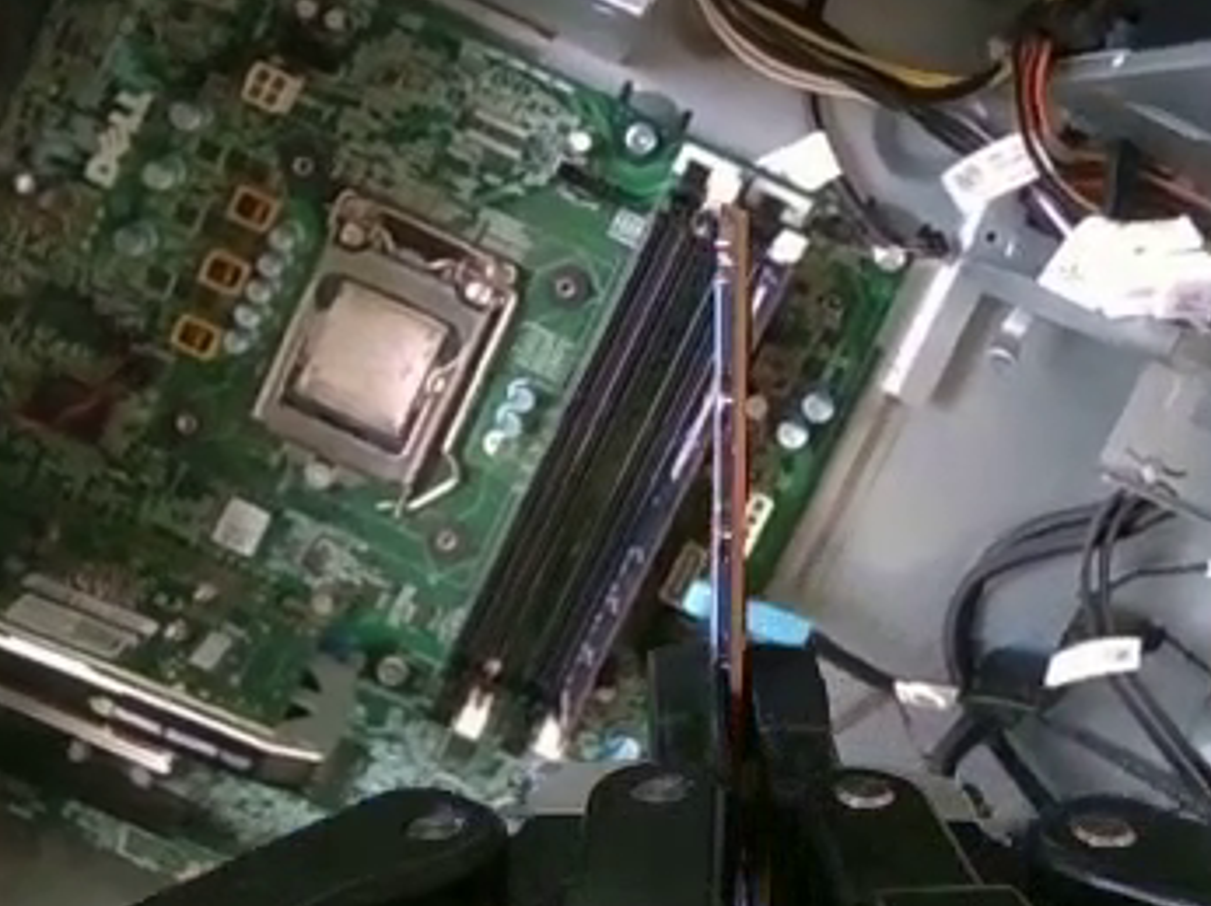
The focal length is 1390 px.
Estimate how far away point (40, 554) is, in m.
0.33
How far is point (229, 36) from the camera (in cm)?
35.6
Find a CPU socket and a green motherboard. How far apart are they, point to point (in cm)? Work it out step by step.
CPU socket: at (404, 309), depth ≈ 35.8 cm
Green motherboard: at (281, 278), depth ≈ 36.1 cm
Gap across the image ≈ 3.4 cm
Depth gap = 36.1 - 35.8 = 0.3 cm
Total distance = sqrt(gap across the image^2 + depth gap^2) = sqrt(3.4^2 + 0.3^2) = 3.4 cm
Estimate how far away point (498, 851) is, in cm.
10.7
